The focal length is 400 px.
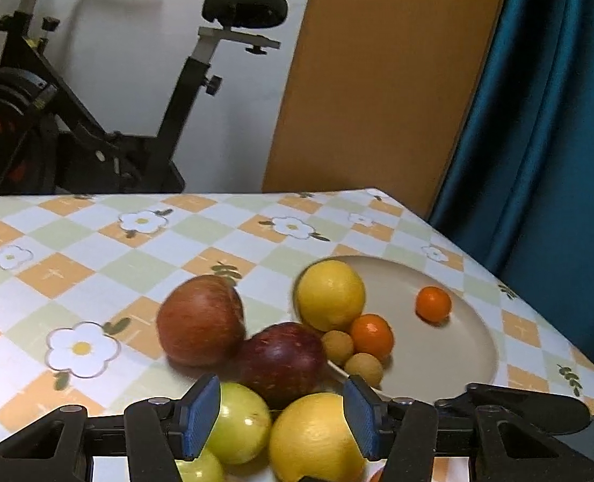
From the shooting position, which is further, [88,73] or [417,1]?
[88,73]

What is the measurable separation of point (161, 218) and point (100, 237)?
0.081 metres

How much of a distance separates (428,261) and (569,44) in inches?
16.80

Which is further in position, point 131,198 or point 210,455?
point 131,198

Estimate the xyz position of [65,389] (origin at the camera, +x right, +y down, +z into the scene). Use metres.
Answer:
(-0.149, 0.092, 0.215)

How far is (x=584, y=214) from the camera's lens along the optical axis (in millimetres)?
444

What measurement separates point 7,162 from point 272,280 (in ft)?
3.470

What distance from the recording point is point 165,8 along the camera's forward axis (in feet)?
3.491

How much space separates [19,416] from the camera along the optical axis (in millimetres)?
185

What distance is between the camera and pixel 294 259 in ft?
1.394

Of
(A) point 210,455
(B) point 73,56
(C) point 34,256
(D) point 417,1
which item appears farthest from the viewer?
(B) point 73,56

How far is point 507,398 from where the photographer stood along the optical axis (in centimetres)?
19.4

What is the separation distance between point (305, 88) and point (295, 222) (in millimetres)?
262

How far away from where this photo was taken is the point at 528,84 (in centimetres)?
58.2

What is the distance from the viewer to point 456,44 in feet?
1.909

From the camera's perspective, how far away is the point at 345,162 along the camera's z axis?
0.694 m

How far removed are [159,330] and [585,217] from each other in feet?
1.732

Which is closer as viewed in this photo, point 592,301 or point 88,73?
point 592,301

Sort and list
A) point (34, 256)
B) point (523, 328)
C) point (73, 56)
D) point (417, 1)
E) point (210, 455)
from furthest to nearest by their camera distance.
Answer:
point (73, 56) > point (417, 1) > point (523, 328) > point (34, 256) > point (210, 455)

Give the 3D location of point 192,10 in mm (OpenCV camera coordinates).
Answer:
(-311, -724, 1071)

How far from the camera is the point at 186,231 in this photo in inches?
16.87

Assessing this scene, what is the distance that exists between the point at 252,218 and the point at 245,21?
2.018 feet

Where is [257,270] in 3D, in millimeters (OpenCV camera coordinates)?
(-38, 29, 391)
